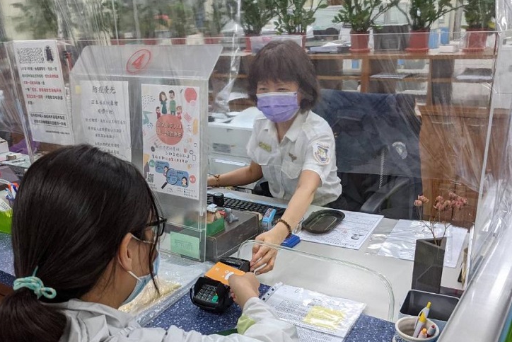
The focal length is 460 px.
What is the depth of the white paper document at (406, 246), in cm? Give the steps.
Opposite edges: (387, 235), (463, 248)
Physical size across the view ~ 24.3 cm
Size in the image = sqrt((463 - 387)**2 + (248 - 235)**2) = 77 px
Depth = focal length * physical size / size in the image = 460 * 24.3 / 77 = 145.2 cm
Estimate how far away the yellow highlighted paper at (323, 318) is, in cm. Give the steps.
Opposite edges: (307, 311), (344, 319)
Physical size across the view ~ 8.6 cm
Size in the image = sqrt((344 - 307)**2 + (319 - 311)**2) = 38 px
Depth = focal length * physical size / size in the image = 460 * 8.6 / 38 = 104.1 cm
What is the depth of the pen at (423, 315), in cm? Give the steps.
Opposite edges: (429, 301), (421, 326)
Physical size across the view ~ 4.9 cm
Size in the image = sqrt((429 - 421)**2 + (326 - 301)**2) = 26 px
Depth = focal length * physical size / size in the image = 460 * 4.9 / 26 = 86.7 cm
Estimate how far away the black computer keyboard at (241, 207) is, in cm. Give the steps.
Opposite edges: (207, 198), (283, 213)
Physical size across the view ~ 29.8 cm
Size in the image = sqrt((283 - 207)**2 + (213 - 198)**2) = 77 px
Depth = focal length * physical size / size in the image = 460 * 29.8 / 77 = 178.0 cm
